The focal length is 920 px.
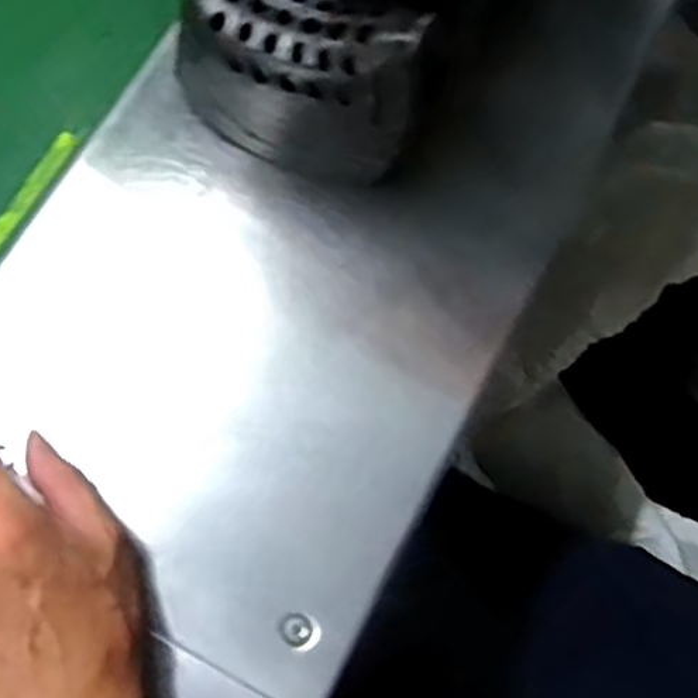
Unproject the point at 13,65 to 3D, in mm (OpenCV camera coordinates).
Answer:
(-200, -169, 537)

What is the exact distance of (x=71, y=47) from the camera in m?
0.541

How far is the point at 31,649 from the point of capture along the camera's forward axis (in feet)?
1.090

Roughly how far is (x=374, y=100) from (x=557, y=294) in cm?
37.9

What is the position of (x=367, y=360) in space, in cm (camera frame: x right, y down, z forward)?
(0.9, 0.5, 43.6)

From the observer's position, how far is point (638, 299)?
0.733 meters

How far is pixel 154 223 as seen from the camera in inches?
18.15

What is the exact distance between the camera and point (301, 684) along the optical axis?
384 mm

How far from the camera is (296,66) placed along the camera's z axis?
15.62 inches

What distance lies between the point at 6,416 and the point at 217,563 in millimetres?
121

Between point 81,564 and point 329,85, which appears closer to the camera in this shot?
point 81,564

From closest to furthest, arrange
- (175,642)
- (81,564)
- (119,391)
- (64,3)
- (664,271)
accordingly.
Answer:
(81,564) → (175,642) → (119,391) → (64,3) → (664,271)

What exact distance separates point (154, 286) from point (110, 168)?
0.070 metres

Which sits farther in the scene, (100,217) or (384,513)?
(100,217)

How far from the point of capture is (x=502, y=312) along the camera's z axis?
44.6 centimetres

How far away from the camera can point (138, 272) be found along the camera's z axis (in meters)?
0.456

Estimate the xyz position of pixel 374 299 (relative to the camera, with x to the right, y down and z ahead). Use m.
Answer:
(0.012, -0.024, 0.447)

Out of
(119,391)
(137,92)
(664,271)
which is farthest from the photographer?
(664,271)

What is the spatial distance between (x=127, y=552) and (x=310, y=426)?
0.103m

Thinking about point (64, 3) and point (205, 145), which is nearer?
point (205, 145)

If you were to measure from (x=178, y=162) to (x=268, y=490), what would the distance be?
0.575ft

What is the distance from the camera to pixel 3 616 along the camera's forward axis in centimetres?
33.1

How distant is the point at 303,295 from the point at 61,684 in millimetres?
208
